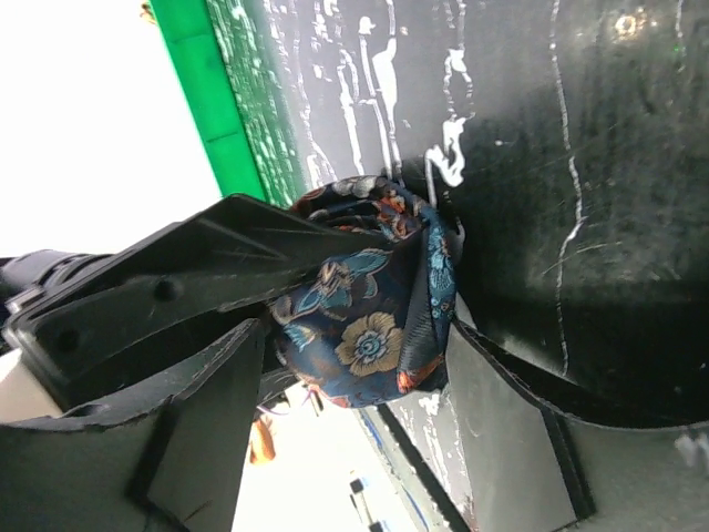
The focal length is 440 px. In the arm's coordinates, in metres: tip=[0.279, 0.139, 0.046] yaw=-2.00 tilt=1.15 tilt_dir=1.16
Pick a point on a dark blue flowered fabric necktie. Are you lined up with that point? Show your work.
Dark blue flowered fabric necktie: at (362, 331)
Where the gripper would land if lowered straight down: (353, 327)
Error right in the picture ≈ 0.002 m
Error up in the picture ≈ -0.001 m
Picture right, in the arm's axes = (cos(yaw), sin(yaw)) = (cos(-2.00), sin(-2.00)) = (-0.416, -0.909)
Picture up, in the arm's axes = (-sin(yaw), cos(yaw)) = (0.909, -0.416)
Move = error right × picture right + error up × picture up = 0.002 × (-0.416, -0.909) + (-0.001) × (0.909, -0.416) = (-0.002, -0.001) m
Target = tip + move = (0.279, 0.139) + (-0.002, -0.001) = (0.277, 0.138) m
Distance to move = √((-0.002)² + (-0.001)²) = 0.002 m
Lined up (within 0.02 m)? 0.002 < 0.02, so yes
